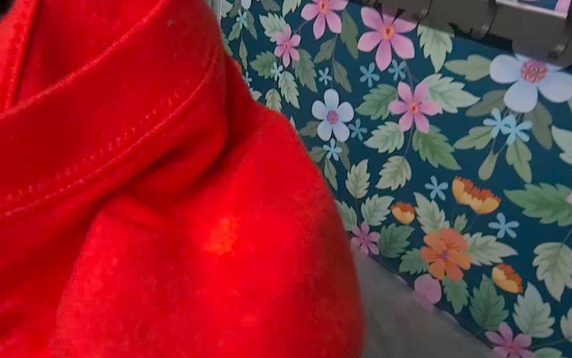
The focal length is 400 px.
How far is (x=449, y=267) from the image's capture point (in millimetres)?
660

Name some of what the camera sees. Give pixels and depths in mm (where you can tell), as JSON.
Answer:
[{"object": "cloth", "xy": [151, 256]}, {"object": "double-stitched hem", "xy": [109, 144], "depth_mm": 85}]

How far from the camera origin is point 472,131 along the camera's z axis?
22.93 inches

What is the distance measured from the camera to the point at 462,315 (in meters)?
0.668

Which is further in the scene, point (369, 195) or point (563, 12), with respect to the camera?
point (369, 195)

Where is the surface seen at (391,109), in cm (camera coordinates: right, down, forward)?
(15.7, -10.2, 65.3)

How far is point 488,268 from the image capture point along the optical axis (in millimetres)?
622

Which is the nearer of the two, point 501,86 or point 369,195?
point 501,86

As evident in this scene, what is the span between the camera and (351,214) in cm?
76.3

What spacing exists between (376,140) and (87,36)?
0.628 meters

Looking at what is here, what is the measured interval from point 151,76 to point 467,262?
63.7 cm

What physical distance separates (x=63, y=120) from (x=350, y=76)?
642 millimetres

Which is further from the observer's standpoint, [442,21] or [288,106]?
[288,106]

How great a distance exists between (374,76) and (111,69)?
2.012ft

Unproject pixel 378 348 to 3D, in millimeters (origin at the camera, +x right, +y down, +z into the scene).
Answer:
(122, 216, 587)

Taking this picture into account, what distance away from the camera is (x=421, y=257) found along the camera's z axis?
2.254 feet

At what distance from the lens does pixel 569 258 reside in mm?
550

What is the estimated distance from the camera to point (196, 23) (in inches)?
3.87
